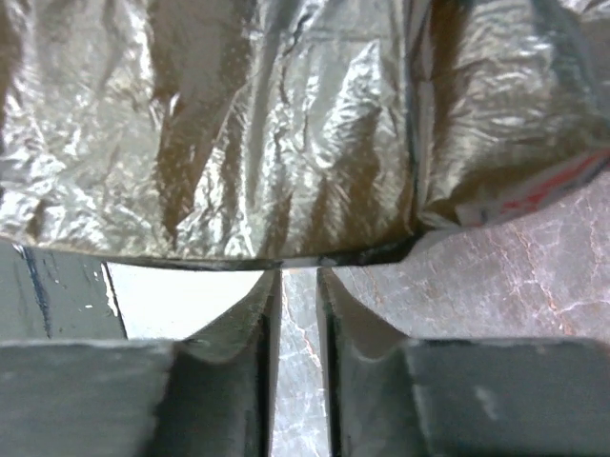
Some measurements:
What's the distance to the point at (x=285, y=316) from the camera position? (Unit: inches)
12.0 in.

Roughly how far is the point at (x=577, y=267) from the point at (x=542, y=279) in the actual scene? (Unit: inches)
1.1 in.

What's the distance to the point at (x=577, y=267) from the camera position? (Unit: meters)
0.293 m.

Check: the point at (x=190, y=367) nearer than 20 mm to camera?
No.

